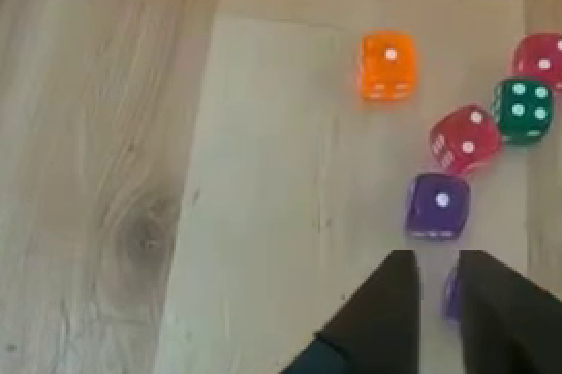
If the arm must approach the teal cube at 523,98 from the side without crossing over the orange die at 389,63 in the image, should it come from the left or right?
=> Right
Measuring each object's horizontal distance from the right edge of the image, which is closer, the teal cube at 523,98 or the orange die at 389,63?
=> The teal cube
